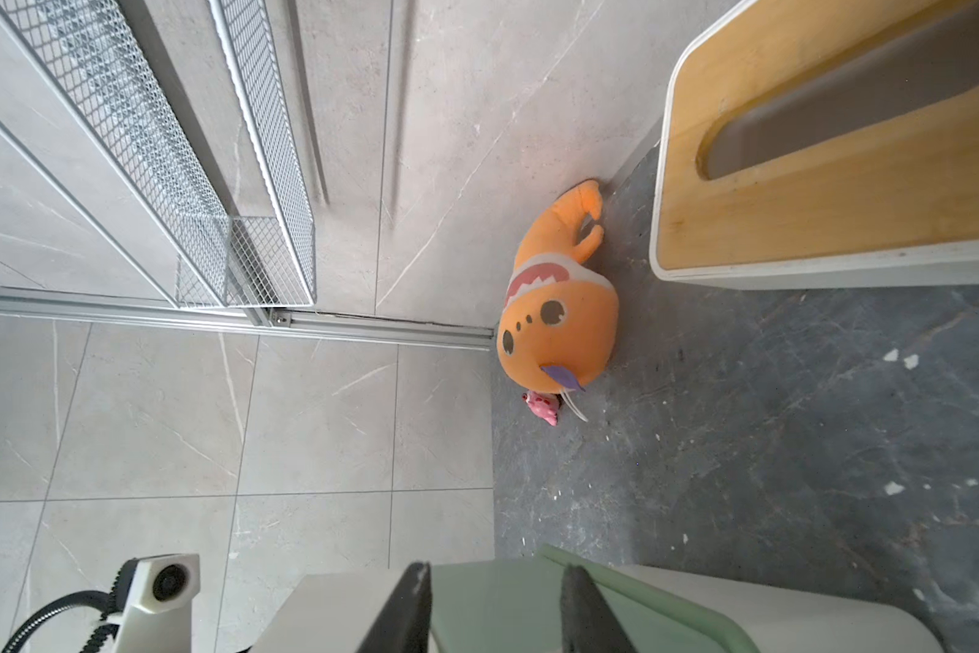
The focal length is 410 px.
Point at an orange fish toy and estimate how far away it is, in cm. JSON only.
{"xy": [556, 328], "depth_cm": 34.7}
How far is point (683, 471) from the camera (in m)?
0.30
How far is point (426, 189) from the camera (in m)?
0.46
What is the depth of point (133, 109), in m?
0.32
